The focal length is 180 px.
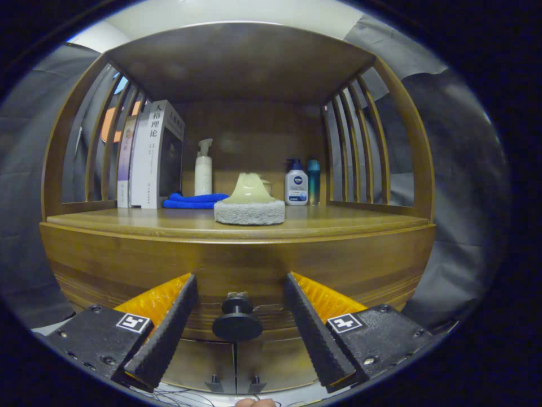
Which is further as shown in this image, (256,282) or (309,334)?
(256,282)

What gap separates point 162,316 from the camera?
0.068 meters

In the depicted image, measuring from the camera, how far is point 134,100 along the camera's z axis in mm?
271

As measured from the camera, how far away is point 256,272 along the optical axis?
0.136 m

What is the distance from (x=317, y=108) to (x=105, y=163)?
60.9cm

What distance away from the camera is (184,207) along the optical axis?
309 millimetres

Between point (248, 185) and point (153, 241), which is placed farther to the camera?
point (248, 185)

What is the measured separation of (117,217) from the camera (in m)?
0.158

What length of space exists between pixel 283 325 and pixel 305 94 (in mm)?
586

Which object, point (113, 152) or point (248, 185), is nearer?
point (248, 185)

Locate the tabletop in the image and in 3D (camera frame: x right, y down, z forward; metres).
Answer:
(114, 222), at (-0.156, 0.022, 0.131)

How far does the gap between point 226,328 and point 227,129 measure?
0.512 m

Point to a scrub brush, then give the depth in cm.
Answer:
(249, 204), 16.3 cm

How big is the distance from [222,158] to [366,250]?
0.431 metres

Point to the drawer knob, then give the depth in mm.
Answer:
(237, 321), 97 mm

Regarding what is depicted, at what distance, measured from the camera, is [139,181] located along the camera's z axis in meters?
0.284

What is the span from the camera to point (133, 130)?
27.0 cm

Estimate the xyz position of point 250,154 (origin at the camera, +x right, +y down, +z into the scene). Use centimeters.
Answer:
(-5.4, -15.6, 48.3)

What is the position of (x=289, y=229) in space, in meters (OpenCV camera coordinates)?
(0.016, 0.025, 0.153)

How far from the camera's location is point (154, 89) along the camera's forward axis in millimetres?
313
